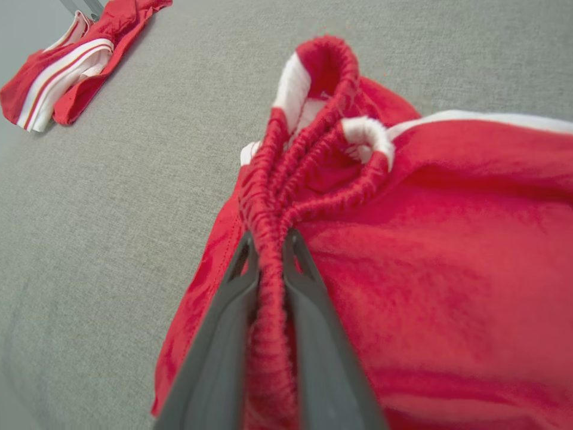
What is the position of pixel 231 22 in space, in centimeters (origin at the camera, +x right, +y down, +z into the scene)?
(-5.8, -20.6, 30.6)

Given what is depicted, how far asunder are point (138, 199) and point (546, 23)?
0.987 feet

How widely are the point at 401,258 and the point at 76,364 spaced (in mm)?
216

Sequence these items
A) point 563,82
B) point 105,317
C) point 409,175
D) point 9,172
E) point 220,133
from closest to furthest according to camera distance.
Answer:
point 409,175
point 563,82
point 105,317
point 220,133
point 9,172

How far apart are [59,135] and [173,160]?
0.194 metres

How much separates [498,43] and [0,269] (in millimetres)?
439

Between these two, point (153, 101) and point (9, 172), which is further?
point (9, 172)

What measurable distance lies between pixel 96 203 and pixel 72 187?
0.154 feet

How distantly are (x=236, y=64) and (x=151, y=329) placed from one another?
0.225 meters

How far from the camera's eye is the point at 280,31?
0.266 m

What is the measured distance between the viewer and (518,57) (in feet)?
0.598

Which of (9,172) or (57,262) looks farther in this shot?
(9,172)

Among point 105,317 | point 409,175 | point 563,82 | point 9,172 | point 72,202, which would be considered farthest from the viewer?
point 9,172

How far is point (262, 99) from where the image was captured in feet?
0.743

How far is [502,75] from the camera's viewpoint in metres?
0.179

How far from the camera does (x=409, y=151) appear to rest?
0.130 meters

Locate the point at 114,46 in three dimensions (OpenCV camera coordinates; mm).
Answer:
(-218, -214, 349)

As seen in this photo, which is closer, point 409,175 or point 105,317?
point 409,175

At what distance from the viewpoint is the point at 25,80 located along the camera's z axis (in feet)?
0.958

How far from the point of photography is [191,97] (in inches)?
10.08

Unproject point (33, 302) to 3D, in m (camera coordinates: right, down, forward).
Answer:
(-0.207, 0.072, 0.219)

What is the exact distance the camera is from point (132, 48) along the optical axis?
0.354 meters

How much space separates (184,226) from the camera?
0.195 metres
